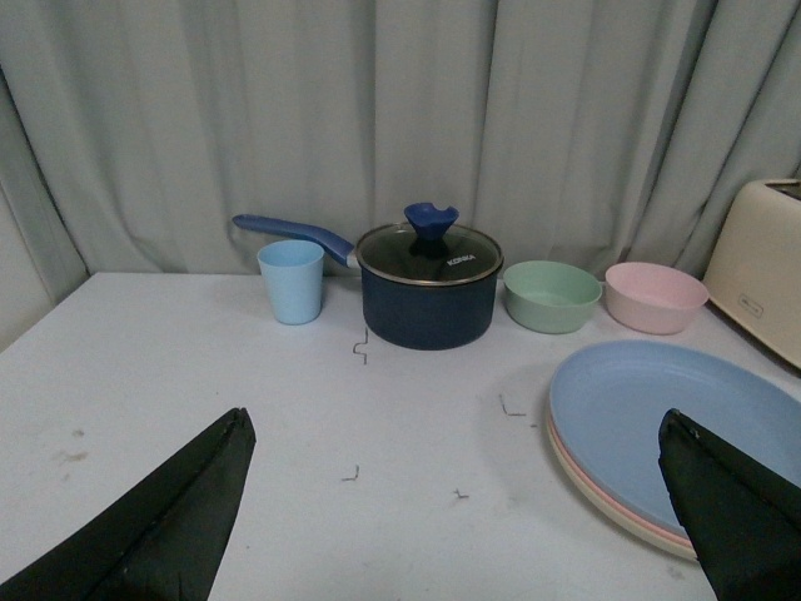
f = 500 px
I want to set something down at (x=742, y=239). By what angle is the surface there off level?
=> 90°
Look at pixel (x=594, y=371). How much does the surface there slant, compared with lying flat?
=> 45°
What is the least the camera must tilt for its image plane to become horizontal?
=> 60°
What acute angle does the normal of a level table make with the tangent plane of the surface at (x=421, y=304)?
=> 7°
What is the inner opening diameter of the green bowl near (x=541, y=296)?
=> 11.3 cm
